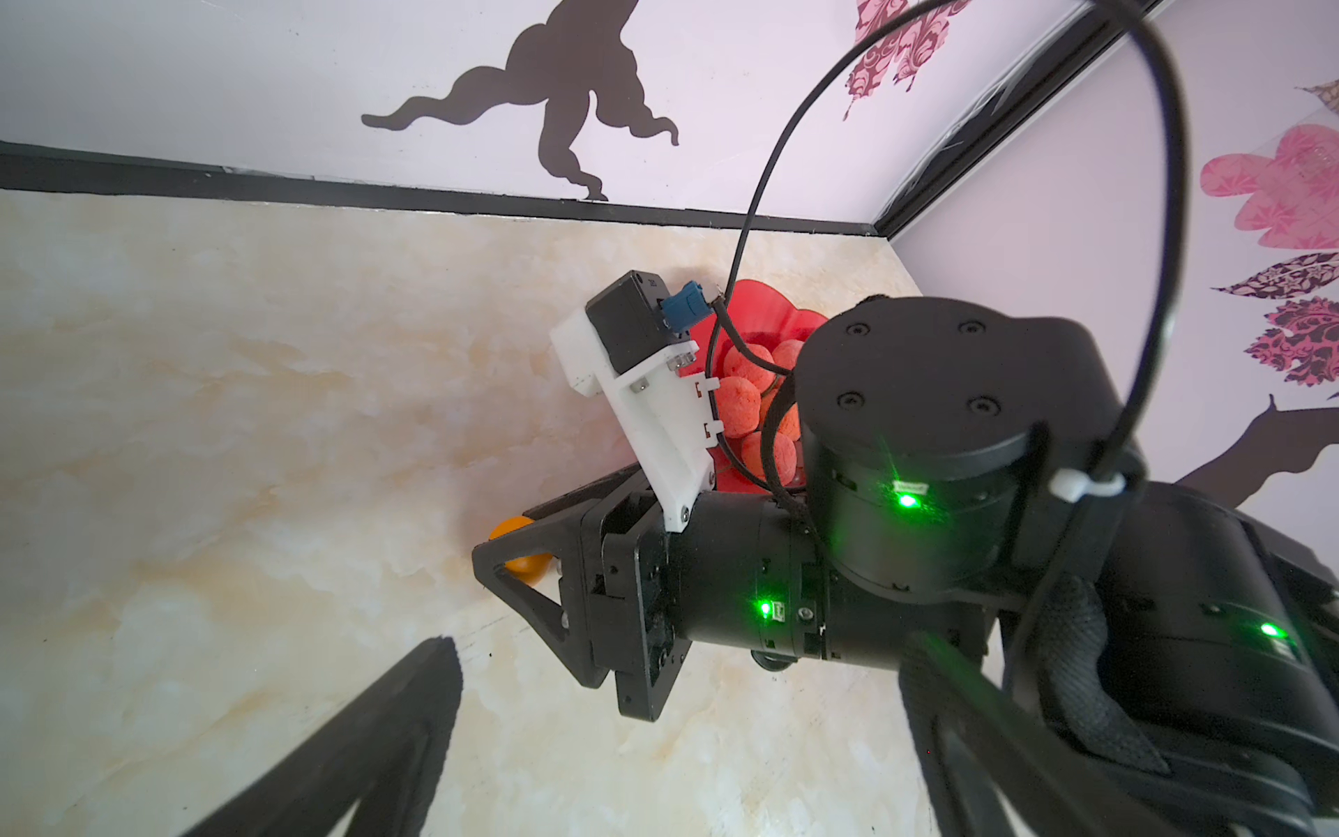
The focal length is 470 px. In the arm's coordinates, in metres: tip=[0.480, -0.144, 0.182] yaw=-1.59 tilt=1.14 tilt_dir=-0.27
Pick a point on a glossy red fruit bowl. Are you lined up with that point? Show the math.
Glossy red fruit bowl: at (769, 321)
Where the gripper would land if it went straight down: (495, 713)
Error right in the image ≈ 0.164 m
Error up in the image ≈ 0.266 m
Image right, in the arm's axes = (cos(yaw), sin(yaw)) = (cos(-1.59), sin(-1.59)) = (-0.019, -1.000)
Image up, in the arm's axes = (-sin(yaw), cos(yaw)) = (1.000, -0.019)
Move = error right * image right + error up * image up = 0.164 * (-0.019, -1.000) + 0.266 * (1.000, -0.019) = (0.263, -0.169) m
New position = tip + move = (0.480, -0.144) + (0.263, -0.169) = (0.743, -0.313) m
Distance to move = sqrt(0.263^2 + (-0.169)^2) = 0.313 m
Lined up (within 0.02 m)? 0.313 >= 0.02, so no
